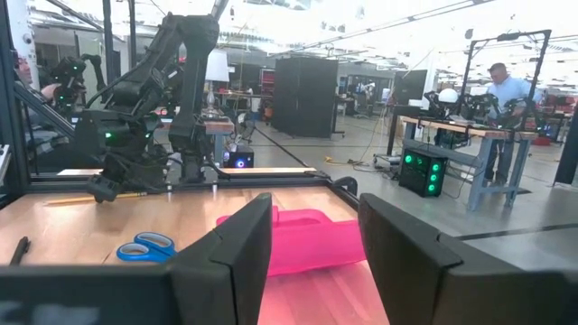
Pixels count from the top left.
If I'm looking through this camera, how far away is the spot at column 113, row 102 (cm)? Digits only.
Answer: 55.7
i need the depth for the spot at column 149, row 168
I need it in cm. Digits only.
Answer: 61.1
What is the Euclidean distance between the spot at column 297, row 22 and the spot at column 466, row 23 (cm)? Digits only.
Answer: 263.5
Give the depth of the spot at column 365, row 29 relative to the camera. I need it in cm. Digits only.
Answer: 483.5
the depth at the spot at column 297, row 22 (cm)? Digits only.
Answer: 484.4
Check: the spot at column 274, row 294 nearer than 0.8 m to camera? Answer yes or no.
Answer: Yes.
